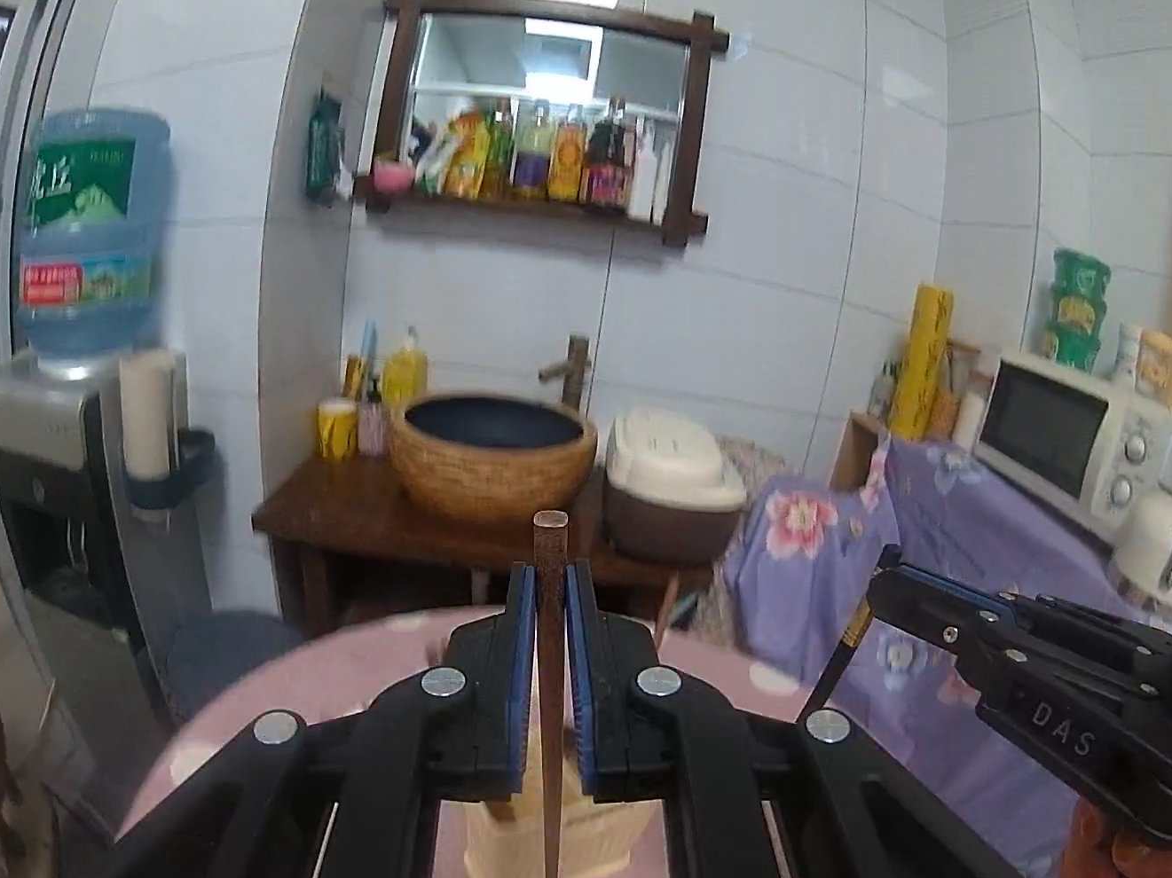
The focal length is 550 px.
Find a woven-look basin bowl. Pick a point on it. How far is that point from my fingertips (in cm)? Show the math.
Where the fingertips would meet: pixel (550, 580), depth ≈ 13.1 cm
Woven-look basin bowl: pixel (472, 457), depth ≈ 83.5 cm
Forward = object depth - fingertip depth = 83.5 - 13.1 = 70.4 cm
Right of the fingertips ≈ -12.1 cm
Down from the fingertips ≈ -0.6 cm
Distance = √(forward² + right² + down²) = √(70.4² + (-12.1)² + (-0.6)²) = 71.4 cm
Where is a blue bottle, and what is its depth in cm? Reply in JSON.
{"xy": [113, 221], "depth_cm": 55.5}
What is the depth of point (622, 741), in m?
0.068
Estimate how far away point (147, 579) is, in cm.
72.4
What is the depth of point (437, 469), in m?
0.857
